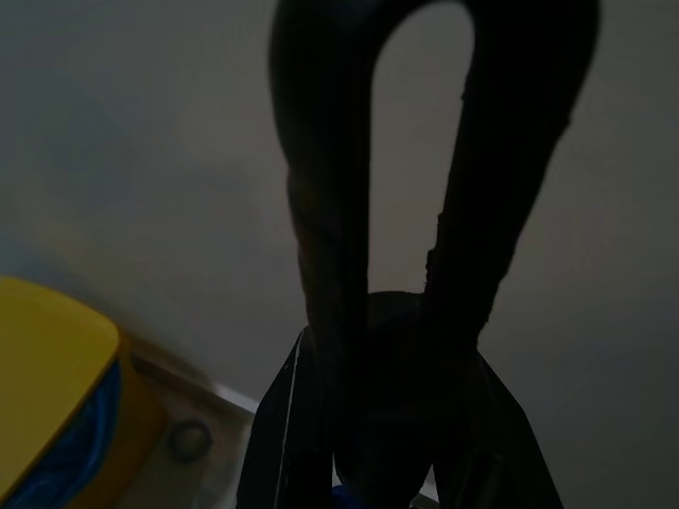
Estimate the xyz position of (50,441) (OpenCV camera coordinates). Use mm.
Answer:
(-286, 192, 424)

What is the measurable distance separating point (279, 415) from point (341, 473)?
0.054 ft

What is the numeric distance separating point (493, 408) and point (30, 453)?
1.650 ft

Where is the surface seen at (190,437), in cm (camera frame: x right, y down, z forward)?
(-24.3, 31.0, 70.1)

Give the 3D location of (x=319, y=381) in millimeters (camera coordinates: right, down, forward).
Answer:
(-3, 23, 74)

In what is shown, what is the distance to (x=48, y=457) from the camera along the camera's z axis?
42.5cm

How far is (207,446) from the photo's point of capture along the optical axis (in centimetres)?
69.3

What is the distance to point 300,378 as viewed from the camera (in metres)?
0.077

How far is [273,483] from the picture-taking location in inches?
2.42

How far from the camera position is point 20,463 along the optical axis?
41.0 cm

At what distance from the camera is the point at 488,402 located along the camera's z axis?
7.3cm

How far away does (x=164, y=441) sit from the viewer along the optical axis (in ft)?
2.284

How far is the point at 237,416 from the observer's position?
0.694 metres

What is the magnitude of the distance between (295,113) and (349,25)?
0.036ft

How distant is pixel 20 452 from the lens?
16.36 inches

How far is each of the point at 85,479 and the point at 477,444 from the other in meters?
0.541

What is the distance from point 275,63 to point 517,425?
6.6cm
